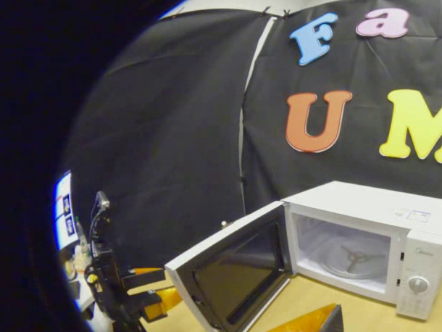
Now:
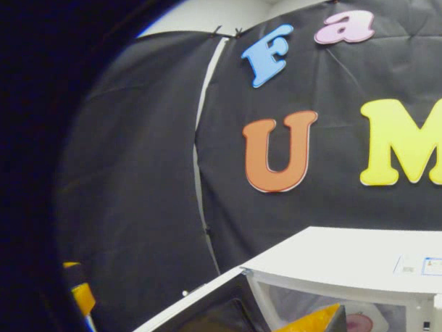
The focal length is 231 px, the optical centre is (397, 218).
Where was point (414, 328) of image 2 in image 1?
[394, 258]
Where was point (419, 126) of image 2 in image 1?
[432, 115]
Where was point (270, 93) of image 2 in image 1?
[314, 71]
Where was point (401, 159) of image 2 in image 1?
[414, 139]
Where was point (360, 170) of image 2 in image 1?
[380, 143]
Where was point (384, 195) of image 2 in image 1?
[396, 165]
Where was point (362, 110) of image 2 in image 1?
[389, 96]
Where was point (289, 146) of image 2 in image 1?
[325, 117]
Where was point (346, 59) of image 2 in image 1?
[381, 52]
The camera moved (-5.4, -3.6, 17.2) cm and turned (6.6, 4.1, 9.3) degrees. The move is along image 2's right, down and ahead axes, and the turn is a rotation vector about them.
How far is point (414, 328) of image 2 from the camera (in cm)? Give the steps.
Same point in image 1: (394, 258)
Lens distortion: too large to triangulate
Estimated depth ≈ 31.7 cm
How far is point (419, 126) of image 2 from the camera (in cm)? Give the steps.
Same point in image 1: (432, 115)
Lens distortion: too large to triangulate
Estimated depth ≈ 64.7 cm
